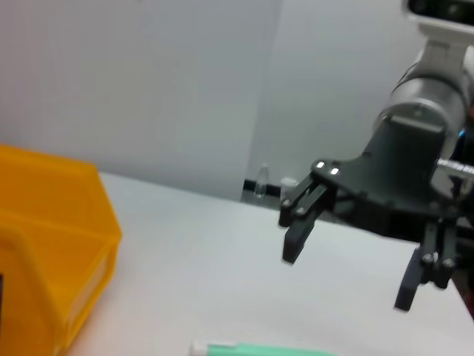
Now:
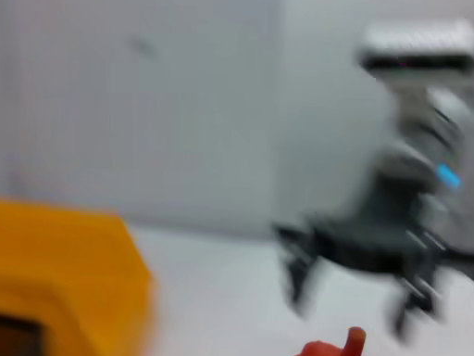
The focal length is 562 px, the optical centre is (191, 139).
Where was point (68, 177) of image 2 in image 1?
[36, 112]
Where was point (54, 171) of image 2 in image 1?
[22, 105]
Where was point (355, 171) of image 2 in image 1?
[324, 138]
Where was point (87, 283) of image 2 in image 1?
[49, 229]
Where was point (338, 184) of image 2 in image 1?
[306, 148]
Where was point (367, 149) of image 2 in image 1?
[338, 117]
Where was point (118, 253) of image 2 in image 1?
[86, 202]
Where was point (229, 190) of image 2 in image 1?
[205, 145]
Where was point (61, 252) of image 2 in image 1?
[23, 194]
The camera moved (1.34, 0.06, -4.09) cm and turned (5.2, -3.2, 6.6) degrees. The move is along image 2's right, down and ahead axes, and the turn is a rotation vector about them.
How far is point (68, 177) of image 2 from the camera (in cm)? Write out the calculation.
Match in image 1: (36, 112)
Lens distortion: small
Corrected for the turn = (36, 112) rotated by (-5.2, 3.2, -6.6) degrees = (70, 179)
Shift in x = 70 - 68 = 2 px, too small to triangulate
Depth by eye: about 88.4 cm
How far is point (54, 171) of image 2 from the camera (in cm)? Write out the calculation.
Match in image 1: (22, 105)
Lens distortion: small
Corrected for the turn = (22, 105) rotated by (-5.2, 3.2, -6.6) degrees = (56, 174)
Shift in y = 174 - 171 = 3 px, too small to triangulate
Depth by eye: about 88.5 cm
